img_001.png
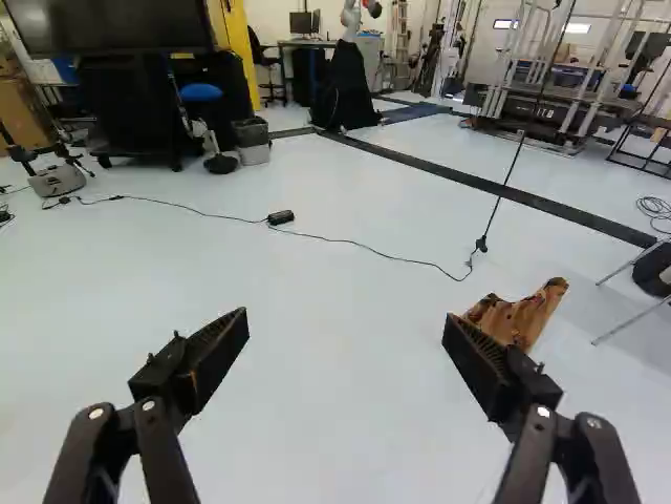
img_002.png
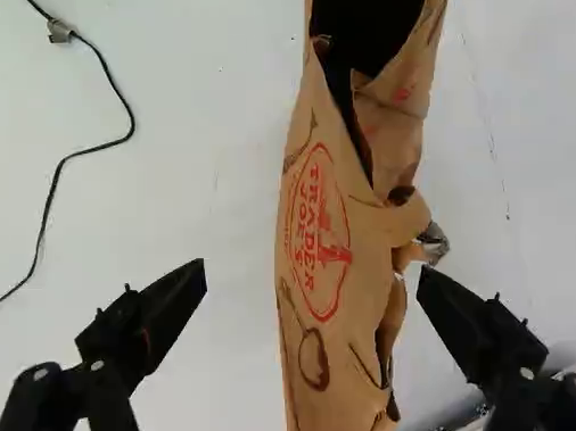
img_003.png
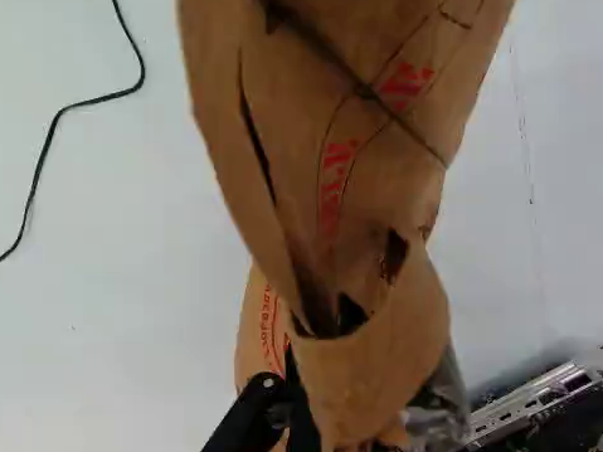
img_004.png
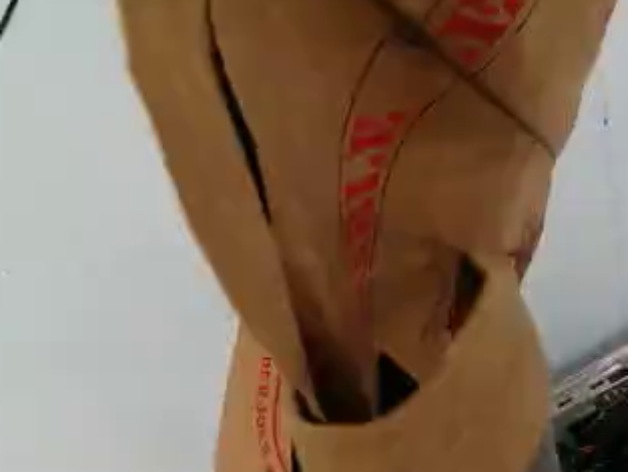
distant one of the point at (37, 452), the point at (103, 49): the point at (37, 452)
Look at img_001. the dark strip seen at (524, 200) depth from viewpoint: 2.19 m
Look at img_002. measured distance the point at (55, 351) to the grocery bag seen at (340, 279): 0.81 m
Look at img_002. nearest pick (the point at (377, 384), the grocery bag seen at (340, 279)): the point at (377, 384)
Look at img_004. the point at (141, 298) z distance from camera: 0.79 m
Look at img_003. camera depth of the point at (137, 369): 0.67 m
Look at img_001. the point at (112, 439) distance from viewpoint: 0.10 m
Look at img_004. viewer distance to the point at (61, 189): 0.78 m
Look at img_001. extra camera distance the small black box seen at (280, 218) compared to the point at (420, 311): 0.52 m
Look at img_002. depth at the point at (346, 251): 0.21 m
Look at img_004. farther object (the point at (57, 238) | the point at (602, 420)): the point at (57, 238)
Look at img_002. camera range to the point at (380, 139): 0.13 m
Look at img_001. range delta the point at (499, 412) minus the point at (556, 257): -1.47 m
